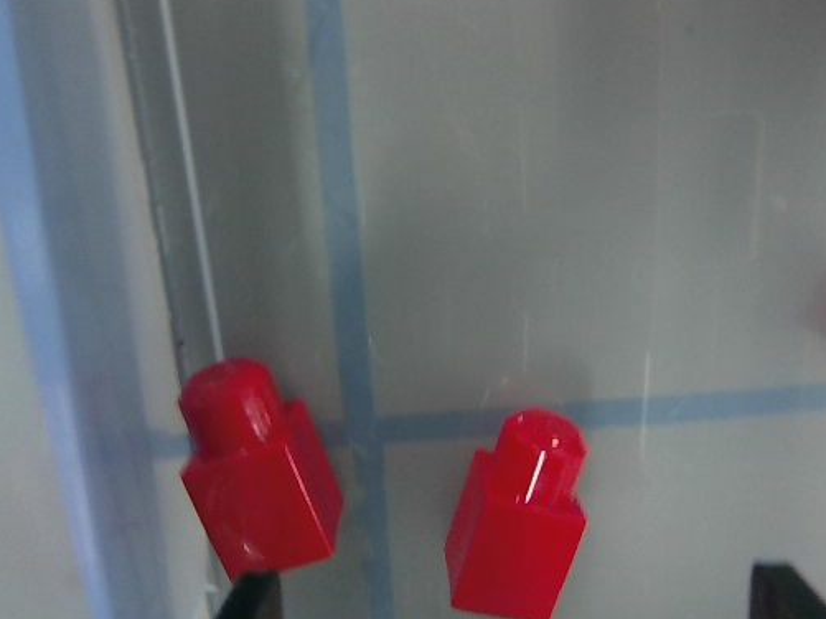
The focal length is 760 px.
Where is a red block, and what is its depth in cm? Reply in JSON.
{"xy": [518, 527], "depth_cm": 21.4}
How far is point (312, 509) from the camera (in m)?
0.209
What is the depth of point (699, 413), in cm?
25.1
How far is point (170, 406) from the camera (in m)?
0.234
